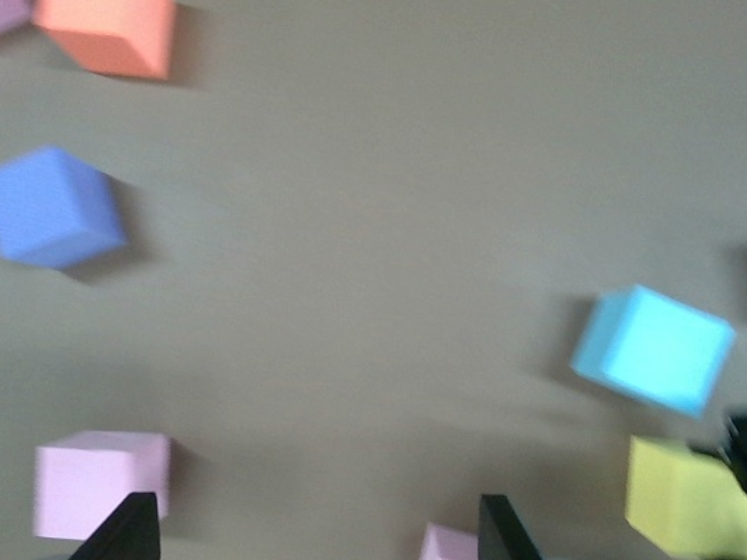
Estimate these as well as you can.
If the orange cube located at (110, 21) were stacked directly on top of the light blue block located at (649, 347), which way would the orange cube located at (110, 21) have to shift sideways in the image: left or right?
right
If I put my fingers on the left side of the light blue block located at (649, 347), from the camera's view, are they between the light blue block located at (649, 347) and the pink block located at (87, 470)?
yes
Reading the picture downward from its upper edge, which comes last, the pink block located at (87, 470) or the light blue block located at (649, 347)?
the pink block
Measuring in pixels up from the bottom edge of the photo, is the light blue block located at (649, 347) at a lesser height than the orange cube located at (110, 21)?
yes
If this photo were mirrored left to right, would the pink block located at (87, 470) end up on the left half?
no
